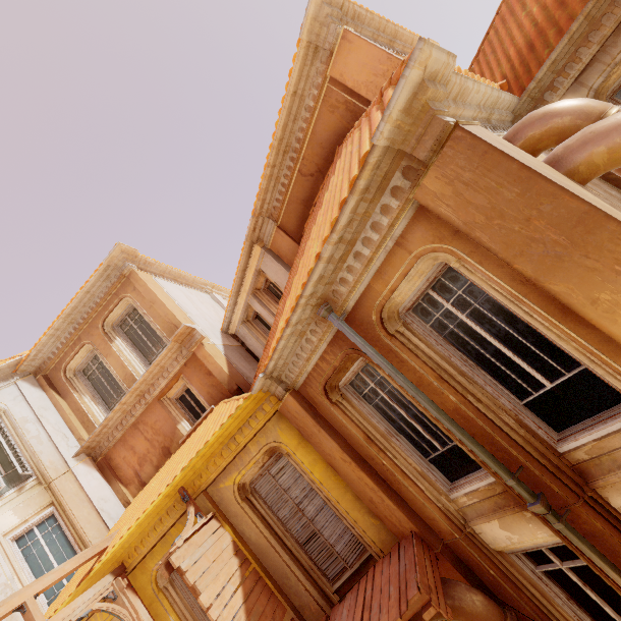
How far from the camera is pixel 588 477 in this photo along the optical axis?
163 inches

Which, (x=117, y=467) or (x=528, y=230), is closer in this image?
(x=528, y=230)

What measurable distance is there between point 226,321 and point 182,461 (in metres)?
5.83

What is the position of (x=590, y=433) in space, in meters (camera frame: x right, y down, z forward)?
(3.40, 1.49, 3.99)

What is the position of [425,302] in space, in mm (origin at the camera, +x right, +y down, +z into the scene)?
(1707, -114, 4886)

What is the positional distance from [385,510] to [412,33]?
12024 mm

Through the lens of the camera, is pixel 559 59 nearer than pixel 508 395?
No

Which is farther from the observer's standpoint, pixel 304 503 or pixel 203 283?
pixel 203 283

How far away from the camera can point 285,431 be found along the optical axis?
23.8 feet

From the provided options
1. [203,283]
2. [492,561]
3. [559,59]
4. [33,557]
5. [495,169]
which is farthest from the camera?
[203,283]

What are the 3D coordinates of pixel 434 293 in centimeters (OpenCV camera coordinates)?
(177, -24, 470)

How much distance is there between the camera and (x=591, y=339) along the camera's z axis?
3.40 metres

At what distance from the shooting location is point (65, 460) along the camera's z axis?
10368 mm

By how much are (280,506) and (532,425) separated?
550 centimetres

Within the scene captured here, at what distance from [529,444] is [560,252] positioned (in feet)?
8.95

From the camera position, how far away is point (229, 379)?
9954mm

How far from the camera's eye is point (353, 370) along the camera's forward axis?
19.9ft

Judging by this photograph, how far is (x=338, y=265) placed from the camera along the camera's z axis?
485cm

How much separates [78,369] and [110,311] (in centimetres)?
259

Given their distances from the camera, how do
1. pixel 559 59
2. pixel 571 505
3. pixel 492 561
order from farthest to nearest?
pixel 559 59
pixel 492 561
pixel 571 505

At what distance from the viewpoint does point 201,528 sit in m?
7.23

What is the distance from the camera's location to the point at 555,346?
4.04 meters

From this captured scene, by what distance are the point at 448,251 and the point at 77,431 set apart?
12.7 m
